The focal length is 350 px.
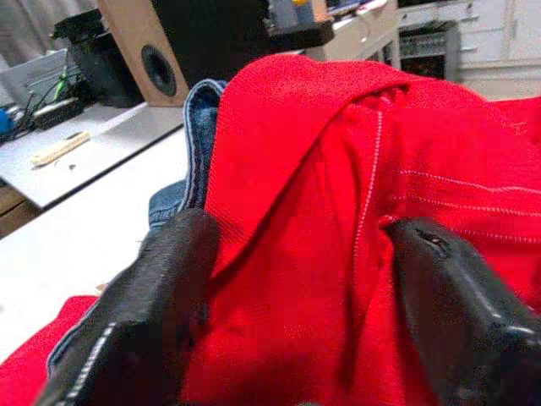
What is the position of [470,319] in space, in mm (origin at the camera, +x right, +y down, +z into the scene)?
(36, 21, 62)

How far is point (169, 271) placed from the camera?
0.069 metres

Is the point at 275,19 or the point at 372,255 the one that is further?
the point at 275,19

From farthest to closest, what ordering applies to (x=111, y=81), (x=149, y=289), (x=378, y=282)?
(x=111, y=81) → (x=378, y=282) → (x=149, y=289)

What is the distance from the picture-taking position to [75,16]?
865 mm

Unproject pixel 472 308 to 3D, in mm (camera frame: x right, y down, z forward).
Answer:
(37, 19, 63)

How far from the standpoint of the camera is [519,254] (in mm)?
94

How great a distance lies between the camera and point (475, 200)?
9.9 cm

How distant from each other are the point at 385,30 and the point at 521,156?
118.2cm

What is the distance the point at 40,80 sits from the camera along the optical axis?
1038 mm

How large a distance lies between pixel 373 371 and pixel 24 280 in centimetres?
38.8

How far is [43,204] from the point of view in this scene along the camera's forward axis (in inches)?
20.43

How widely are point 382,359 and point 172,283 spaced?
0.058 m

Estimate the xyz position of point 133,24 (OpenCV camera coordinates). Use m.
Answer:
(-0.284, -0.367, 0.688)

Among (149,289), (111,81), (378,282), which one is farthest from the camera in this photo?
(111,81)

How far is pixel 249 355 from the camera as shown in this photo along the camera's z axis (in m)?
0.102

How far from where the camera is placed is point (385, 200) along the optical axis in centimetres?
10.3

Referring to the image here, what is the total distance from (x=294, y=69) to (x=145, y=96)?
80.4 cm

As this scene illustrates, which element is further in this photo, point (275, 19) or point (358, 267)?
point (275, 19)

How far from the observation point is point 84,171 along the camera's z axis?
23.44 inches

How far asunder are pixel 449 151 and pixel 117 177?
20.58 inches

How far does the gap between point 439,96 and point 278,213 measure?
0.074 m

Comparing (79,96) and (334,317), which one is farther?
(79,96)
